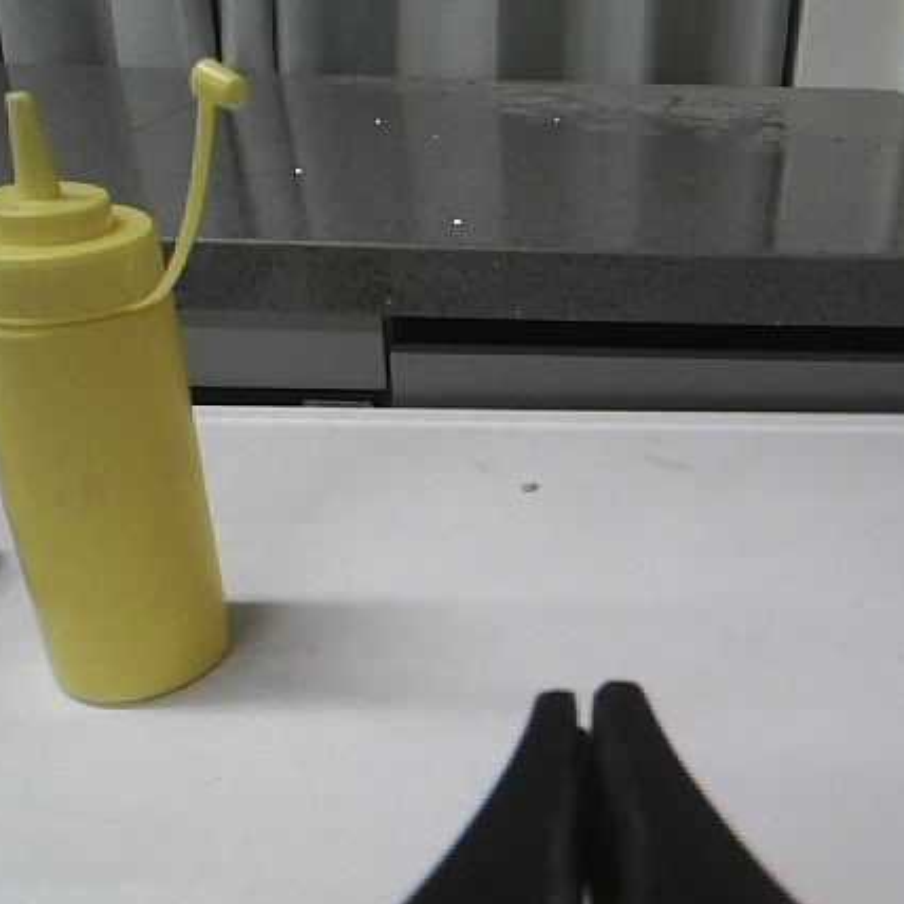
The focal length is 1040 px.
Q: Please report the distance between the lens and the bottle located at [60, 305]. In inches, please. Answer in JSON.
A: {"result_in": 11.8}
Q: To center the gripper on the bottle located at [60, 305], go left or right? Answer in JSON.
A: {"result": "left"}
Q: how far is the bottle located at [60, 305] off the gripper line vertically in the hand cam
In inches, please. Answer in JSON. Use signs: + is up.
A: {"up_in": 0.5}
